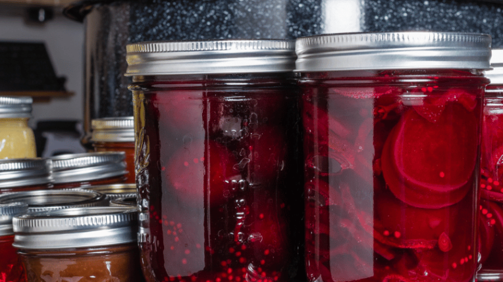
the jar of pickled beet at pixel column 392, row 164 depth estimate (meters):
0.642
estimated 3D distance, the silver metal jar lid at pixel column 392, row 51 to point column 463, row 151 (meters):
0.059
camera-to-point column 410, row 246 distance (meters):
0.649
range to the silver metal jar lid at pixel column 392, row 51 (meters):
0.637
